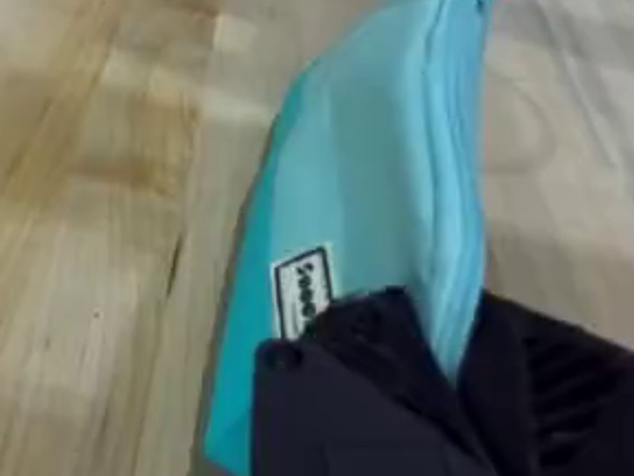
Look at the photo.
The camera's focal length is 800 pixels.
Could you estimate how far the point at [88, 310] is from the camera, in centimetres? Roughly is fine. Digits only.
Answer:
25
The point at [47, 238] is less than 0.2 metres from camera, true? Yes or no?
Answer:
No
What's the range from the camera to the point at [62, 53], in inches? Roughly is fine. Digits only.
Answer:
14
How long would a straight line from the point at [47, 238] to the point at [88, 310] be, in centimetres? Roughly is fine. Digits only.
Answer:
3
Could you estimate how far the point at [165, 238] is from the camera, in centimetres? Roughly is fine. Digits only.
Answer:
29
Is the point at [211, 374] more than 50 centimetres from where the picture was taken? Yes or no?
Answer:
No
